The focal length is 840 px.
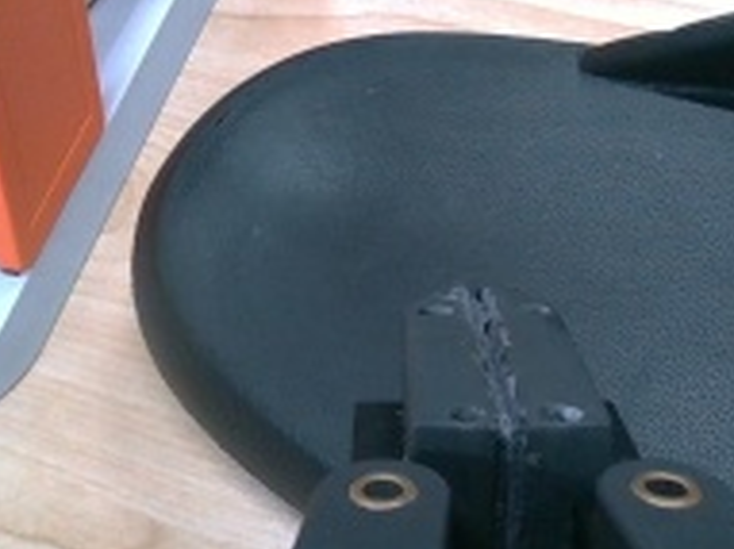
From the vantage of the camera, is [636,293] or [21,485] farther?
[21,485]

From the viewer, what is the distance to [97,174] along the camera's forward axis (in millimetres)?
179

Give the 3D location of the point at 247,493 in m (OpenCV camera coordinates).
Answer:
(-0.021, 0.039, 0.147)

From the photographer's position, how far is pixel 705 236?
131mm

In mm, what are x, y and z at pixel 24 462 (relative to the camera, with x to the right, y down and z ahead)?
(-65, 36, 161)

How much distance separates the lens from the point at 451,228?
14.9cm

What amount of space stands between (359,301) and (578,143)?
0.166 ft

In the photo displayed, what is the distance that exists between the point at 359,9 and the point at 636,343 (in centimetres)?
11.1

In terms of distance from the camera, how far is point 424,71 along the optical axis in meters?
0.173

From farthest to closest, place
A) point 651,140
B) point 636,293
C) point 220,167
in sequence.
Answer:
point 220,167 → point 651,140 → point 636,293

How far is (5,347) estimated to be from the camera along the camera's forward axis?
0.537 feet

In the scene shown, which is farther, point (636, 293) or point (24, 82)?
point (24, 82)

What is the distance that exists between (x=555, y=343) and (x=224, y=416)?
0.214 ft

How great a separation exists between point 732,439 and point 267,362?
0.072 m

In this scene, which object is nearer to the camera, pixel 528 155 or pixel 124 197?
pixel 528 155

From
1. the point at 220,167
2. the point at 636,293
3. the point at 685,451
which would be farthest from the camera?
the point at 220,167

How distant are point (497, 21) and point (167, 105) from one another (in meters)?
0.077

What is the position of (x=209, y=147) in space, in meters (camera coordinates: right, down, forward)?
(-0.032, -0.026, 0.172)

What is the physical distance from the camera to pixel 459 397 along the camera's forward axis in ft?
0.269

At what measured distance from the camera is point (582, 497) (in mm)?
74

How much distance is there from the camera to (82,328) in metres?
0.172

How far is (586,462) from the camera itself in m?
0.076

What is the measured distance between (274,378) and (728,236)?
75mm
